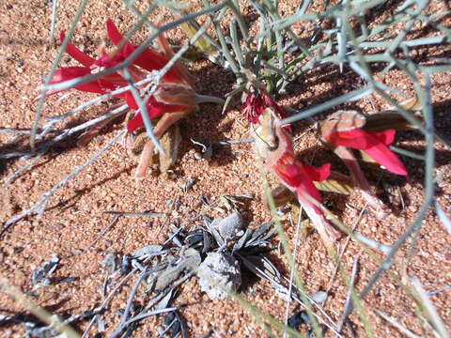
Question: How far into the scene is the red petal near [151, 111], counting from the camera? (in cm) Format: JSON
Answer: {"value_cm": 21.3}

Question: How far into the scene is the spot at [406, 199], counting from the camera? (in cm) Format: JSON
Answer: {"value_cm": 21.7}

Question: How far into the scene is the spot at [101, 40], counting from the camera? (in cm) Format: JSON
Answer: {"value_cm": 26.1}

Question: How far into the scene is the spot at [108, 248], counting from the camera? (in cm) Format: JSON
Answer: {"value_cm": 21.7}

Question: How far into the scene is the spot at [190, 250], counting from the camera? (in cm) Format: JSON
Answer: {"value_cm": 21.0}

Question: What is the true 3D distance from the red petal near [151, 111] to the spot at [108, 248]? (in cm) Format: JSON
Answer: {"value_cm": 4.9}

